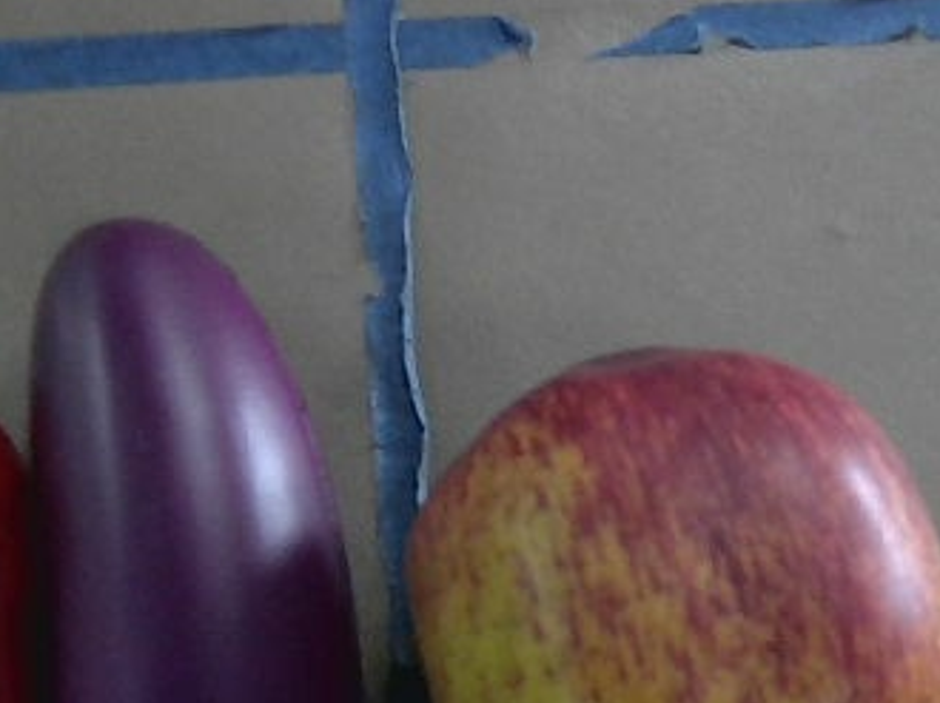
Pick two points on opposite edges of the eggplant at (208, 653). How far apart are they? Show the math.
Real size ≈ 4.1 cm
Edges: (52, 656), (357, 652)
Size in the image = √((357 - 52)² + (656 - 652)²) = 305 px
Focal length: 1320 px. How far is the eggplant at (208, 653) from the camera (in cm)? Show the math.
Distance = focal length · real size / size in the image = 1320 · 4.1 / 305 = 17.7 cm
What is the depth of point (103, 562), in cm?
17.8
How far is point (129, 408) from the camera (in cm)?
18.2
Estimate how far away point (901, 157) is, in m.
0.242
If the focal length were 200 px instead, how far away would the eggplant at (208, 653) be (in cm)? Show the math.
Distance = focal length · real size / size in the image = 200 · 4.1 / 305 = 2.7 cm
